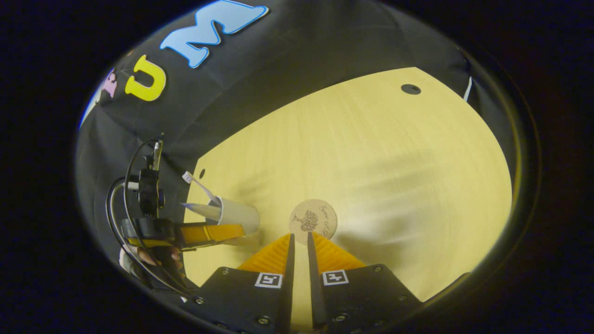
Q1. Camera distance of the coaster at (313, 221)?
A1. 9.8 inches

Q2. How far from the coaster at (313, 221) is the spot at (286, 75)?
A2. 17.6 inches

Q3. How much further away from here is the spot at (185, 257) than the spot at (341, 254)?
A3. 16.2 inches

Q4. The spot at (253, 68) — depth?
A4. 12.6 inches

Q5. what is distance between the spot at (353, 71) and the spot at (242, 148)
A5. 18.3 inches

Q6. Between the spot at (257, 109) and the spot at (353, 71), which is further from where the shot was taken?
A6. the spot at (257, 109)

